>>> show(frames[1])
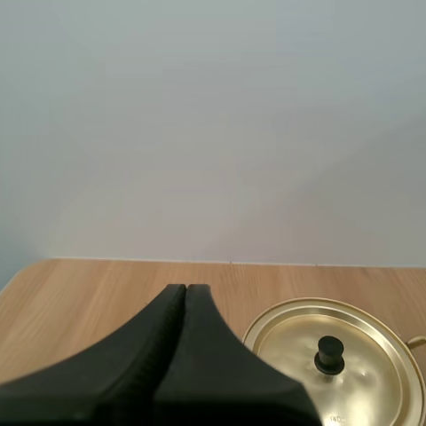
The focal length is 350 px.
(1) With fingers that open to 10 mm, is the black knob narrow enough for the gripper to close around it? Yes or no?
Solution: No.
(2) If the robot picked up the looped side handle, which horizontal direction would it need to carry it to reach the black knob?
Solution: left
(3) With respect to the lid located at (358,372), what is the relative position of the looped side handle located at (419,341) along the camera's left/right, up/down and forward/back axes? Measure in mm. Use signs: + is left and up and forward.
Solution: (-67, +22, +18)
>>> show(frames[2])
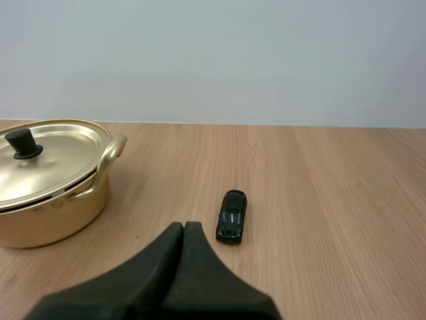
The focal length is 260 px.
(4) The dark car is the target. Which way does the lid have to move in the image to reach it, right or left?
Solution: right
